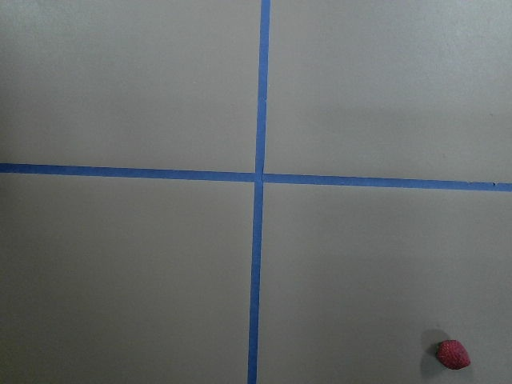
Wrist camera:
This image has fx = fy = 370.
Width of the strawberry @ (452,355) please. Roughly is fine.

about 3 centimeters

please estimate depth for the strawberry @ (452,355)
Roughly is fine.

about 39 centimeters

